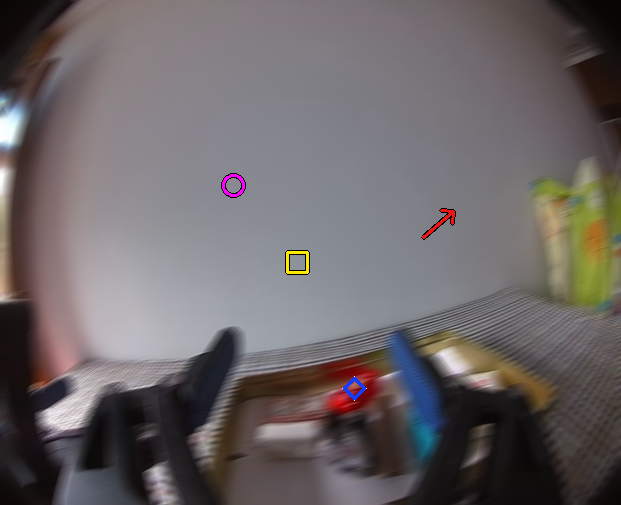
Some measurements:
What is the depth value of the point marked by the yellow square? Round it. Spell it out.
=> forty-three centimetres
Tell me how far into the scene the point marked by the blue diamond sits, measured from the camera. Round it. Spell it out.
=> twenty-three centimetres
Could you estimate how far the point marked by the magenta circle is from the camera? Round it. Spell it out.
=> forty centimetres
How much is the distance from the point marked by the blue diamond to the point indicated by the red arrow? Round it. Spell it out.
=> forty-one centimetres
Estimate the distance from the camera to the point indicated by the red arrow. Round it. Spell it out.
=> forty-four centimetres
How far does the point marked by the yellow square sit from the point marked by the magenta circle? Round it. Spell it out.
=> eighteen centimetres
